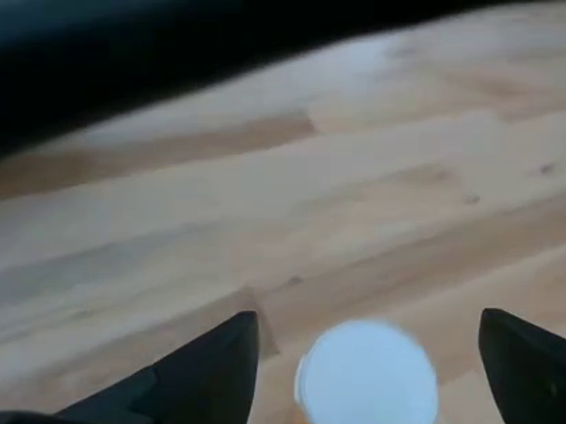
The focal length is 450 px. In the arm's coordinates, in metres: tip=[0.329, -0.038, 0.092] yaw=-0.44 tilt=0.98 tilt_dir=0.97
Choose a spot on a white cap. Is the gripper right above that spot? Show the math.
White cap: at (365, 388)
Spot straight below the gripper: (336, 384)
Error right in the picture ~ 0.009 m
Error up in the picture ~ 0.000 m
Picture right, in the arm's axes = (cos(yaw), sin(yaw)) = (cos(-0.44), sin(-0.44)) = (0.905, -0.426)
Picture up, in the arm's axes = (-sin(yaw), cos(yaw)) = (0.426, 0.905)
Move = error right * picture right + error up * picture up = 0.009 * (0.905, -0.426) + 0.000 * (0.426, 0.905) = (0.008, -0.004) m
New position = tip + move = (0.329, -0.038) + (0.008, -0.004) = (0.337, -0.042) m
Length of the move = sqrt(0.008**2 + (-0.004)**2) = 0.009 m
Lined up (within 0.02 m)? 0.009 < 0.02, so yes
